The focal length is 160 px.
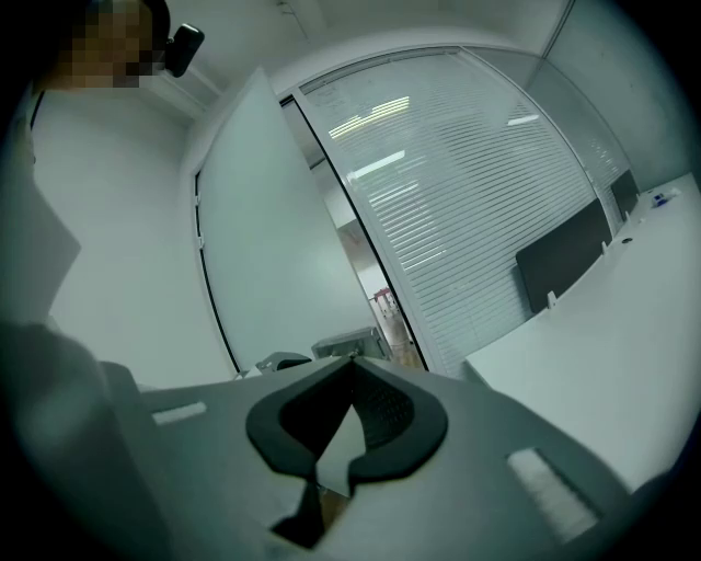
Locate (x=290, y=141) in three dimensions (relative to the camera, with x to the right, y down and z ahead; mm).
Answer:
(-292, -646, 631)

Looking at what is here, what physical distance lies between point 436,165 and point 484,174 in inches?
7.42

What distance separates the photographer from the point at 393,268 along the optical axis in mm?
518

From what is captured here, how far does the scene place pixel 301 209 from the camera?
610 mm

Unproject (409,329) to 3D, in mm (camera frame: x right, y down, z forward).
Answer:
(191, 174, 526)

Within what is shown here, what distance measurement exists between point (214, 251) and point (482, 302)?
1212 mm

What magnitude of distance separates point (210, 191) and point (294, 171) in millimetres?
616

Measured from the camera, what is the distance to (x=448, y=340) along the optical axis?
1.620 ft

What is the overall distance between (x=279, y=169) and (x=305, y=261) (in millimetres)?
458

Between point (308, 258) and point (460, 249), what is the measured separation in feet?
1.75

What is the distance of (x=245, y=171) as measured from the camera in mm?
686

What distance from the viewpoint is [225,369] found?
0.66 meters

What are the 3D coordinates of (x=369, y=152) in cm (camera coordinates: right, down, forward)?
(6.7, -47.5, 54.2)

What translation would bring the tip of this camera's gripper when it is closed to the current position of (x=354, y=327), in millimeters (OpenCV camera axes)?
(15, 121, 460)

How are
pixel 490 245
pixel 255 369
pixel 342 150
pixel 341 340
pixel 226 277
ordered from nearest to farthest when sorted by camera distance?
pixel 255 369 < pixel 341 340 < pixel 490 245 < pixel 342 150 < pixel 226 277

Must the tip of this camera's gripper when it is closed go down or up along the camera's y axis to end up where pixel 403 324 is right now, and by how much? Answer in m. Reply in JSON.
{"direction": "down", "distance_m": 0.112}

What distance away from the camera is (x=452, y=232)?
49.3 cm

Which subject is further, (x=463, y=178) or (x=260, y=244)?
(x=260, y=244)

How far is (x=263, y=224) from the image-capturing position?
0.65m

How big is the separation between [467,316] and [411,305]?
0.20 metres

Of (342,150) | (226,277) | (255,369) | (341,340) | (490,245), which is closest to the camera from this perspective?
(255,369)

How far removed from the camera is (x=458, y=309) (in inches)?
19.27

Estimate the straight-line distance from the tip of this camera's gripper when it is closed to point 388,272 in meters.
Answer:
0.44

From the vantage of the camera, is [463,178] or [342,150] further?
[342,150]

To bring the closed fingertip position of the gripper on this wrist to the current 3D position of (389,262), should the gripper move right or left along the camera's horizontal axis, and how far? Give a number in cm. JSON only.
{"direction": "right", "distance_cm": 12.6}

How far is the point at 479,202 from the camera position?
465mm

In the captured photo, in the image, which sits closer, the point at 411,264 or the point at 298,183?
the point at 411,264
